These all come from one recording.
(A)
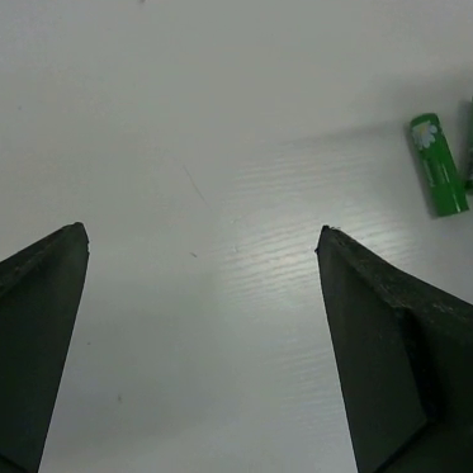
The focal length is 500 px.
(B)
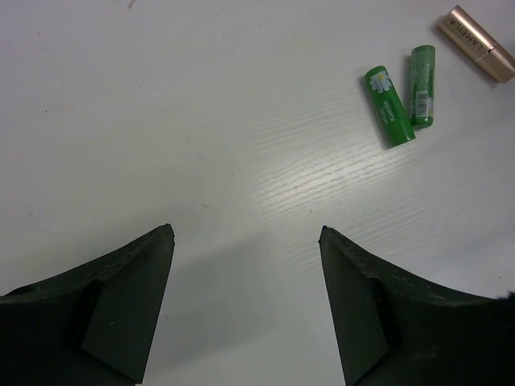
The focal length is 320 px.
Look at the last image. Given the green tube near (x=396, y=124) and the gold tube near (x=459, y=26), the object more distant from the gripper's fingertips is the gold tube.
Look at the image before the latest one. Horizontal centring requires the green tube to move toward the left.
